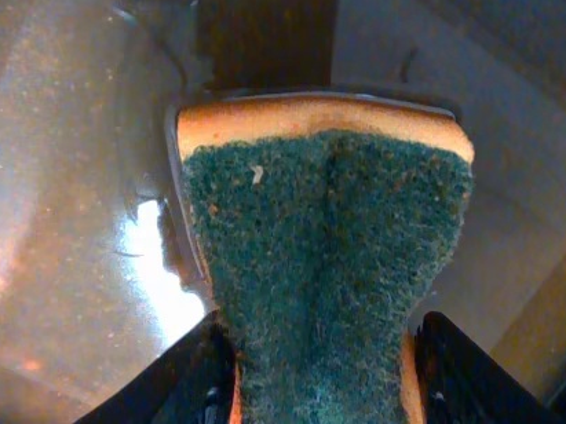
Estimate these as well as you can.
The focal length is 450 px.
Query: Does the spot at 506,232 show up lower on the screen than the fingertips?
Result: No.
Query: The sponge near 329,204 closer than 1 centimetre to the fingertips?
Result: No.
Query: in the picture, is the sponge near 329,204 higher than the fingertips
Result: Yes.
